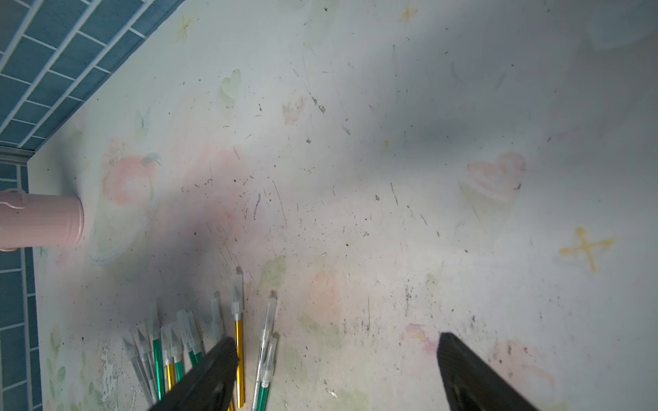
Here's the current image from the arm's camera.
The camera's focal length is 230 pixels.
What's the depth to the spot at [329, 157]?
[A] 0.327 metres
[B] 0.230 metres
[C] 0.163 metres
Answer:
B
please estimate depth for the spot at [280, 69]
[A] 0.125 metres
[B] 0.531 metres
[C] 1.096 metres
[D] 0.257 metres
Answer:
D
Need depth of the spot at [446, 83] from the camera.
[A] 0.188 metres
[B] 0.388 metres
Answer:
A
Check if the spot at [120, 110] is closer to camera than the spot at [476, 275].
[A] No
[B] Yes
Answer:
A
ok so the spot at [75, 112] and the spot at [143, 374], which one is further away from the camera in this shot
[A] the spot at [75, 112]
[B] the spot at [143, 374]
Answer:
A
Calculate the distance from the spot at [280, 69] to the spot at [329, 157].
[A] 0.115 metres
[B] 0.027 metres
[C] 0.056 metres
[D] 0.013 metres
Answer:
A
